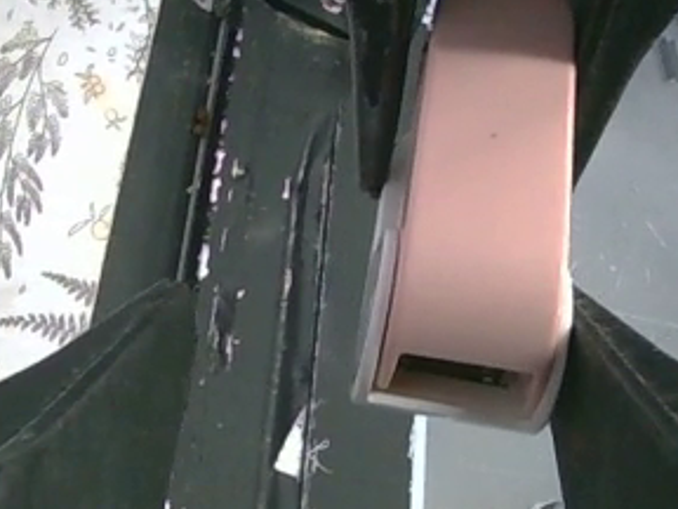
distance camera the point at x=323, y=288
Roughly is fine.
About 43 centimetres
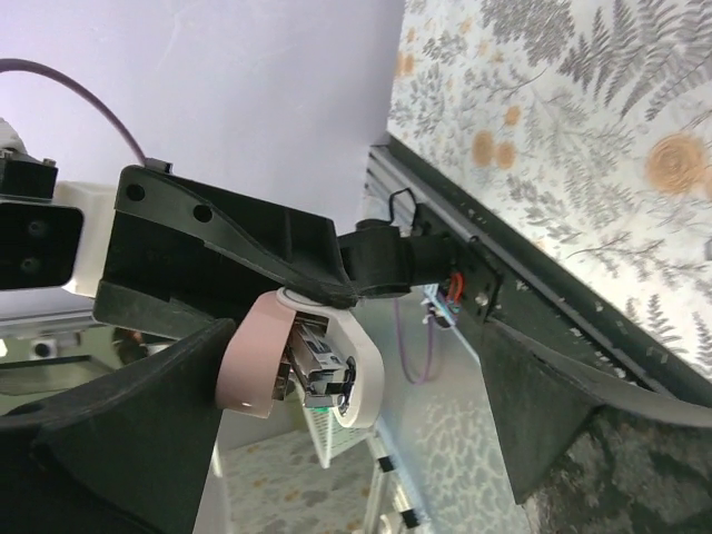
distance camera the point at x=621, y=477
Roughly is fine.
About 7 centimetres
